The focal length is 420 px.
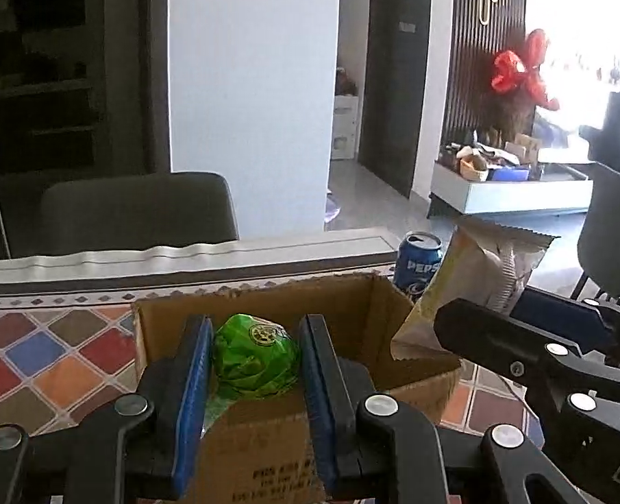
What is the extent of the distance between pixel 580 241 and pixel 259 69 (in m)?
1.344

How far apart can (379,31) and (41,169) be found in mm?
3054

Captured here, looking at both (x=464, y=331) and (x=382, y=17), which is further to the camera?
(x=382, y=17)

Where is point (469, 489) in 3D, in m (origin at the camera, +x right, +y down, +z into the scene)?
(0.032, 0.046, 0.068)

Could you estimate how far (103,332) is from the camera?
50.4 centimetres

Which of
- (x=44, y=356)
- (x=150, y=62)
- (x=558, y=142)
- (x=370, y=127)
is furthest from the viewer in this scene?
(x=370, y=127)

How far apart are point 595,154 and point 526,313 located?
3893 mm

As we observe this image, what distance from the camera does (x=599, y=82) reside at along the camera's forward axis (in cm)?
274.2

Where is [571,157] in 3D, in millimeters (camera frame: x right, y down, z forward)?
(2216, -725, 2971)

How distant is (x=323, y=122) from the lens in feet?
4.975

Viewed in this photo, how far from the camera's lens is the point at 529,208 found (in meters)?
2.596

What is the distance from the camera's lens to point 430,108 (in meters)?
2.652

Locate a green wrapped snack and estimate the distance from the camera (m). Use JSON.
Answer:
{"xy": [257, 364], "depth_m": 0.110}

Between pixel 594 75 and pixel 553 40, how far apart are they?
633 millimetres

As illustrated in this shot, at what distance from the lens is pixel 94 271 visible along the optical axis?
62.7 centimetres

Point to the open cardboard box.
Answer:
(404, 323)

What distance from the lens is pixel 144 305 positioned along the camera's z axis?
1.089ft

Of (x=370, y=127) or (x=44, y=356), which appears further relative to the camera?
(x=370, y=127)

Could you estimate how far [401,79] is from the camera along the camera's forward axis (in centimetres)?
313.9
